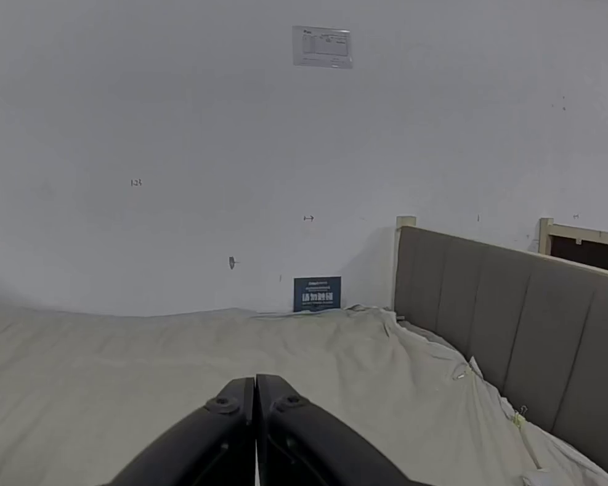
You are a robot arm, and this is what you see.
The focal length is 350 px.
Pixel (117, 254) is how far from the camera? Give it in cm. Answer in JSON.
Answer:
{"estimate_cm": 112.7}
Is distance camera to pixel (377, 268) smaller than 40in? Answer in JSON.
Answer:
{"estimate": false}
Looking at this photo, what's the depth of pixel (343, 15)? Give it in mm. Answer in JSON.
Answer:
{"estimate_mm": 1163}
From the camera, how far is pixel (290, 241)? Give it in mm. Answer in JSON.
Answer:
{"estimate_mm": 1245}
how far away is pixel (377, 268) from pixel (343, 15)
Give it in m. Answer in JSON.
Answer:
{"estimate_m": 0.985}
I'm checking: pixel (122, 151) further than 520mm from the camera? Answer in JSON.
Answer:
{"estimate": true}
